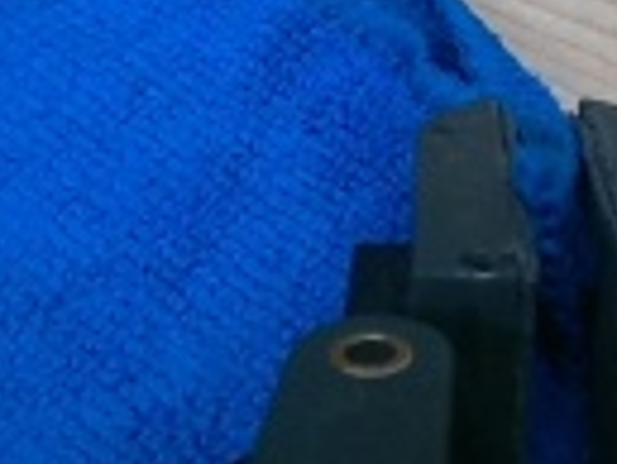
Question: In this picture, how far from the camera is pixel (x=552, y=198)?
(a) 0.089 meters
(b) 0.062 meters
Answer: a

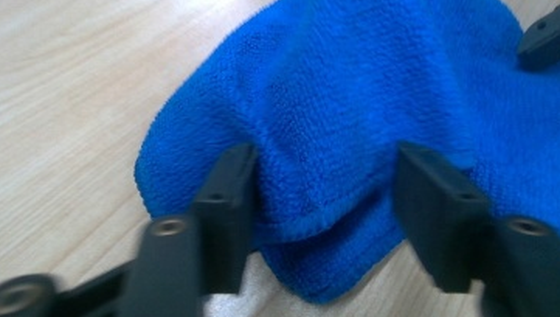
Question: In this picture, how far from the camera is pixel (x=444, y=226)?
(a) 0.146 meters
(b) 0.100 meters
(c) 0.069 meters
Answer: c

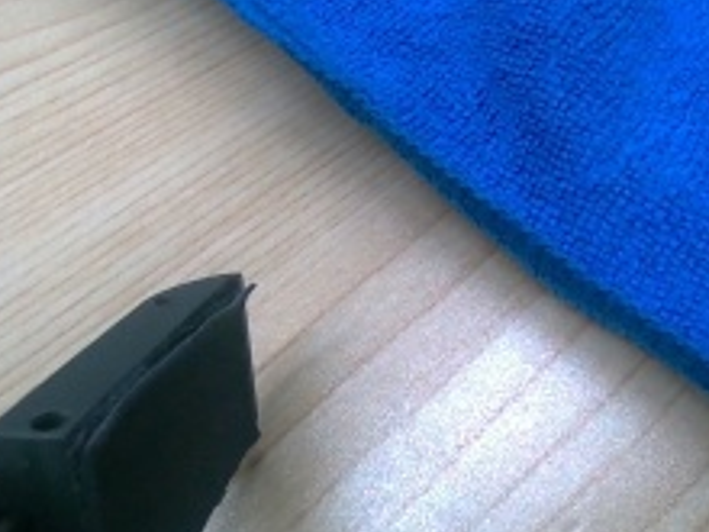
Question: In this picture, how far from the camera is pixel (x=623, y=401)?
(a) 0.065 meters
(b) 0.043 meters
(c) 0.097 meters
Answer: c

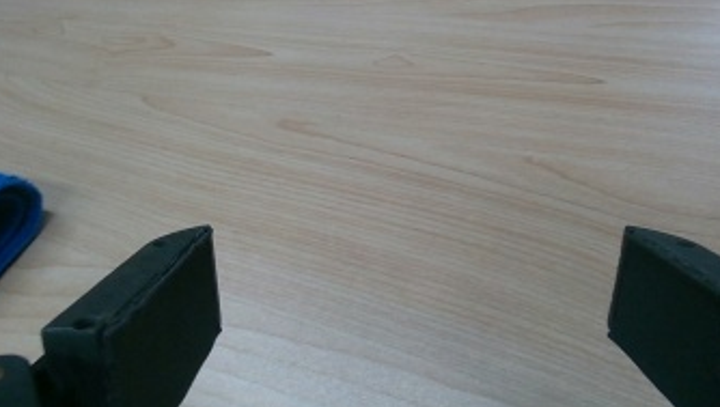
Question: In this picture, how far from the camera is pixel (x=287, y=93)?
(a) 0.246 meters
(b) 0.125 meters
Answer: a

